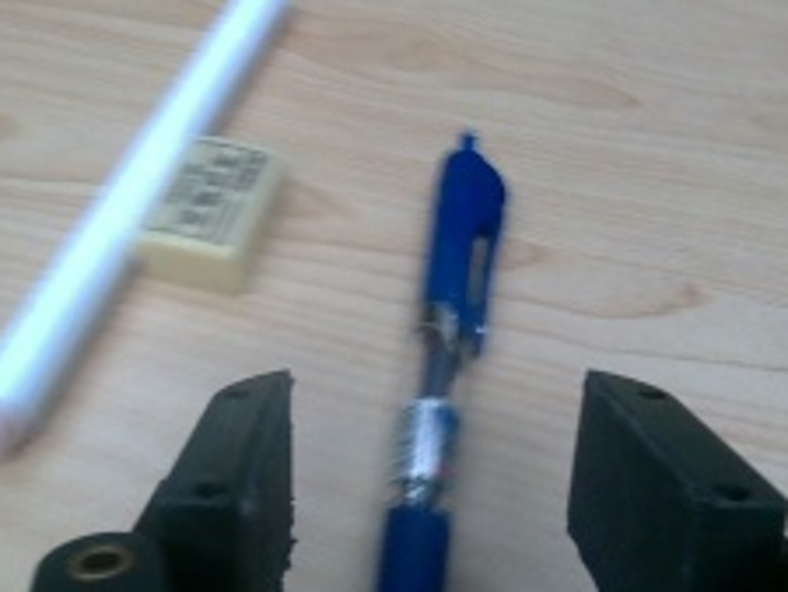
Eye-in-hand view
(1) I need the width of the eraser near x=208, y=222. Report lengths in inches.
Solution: 0.8
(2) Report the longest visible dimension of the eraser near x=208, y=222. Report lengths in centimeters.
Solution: 3.3
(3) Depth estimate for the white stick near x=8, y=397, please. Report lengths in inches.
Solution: 5.4
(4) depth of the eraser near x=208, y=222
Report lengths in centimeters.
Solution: 15.4
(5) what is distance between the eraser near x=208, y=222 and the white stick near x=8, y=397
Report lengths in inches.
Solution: 2.0
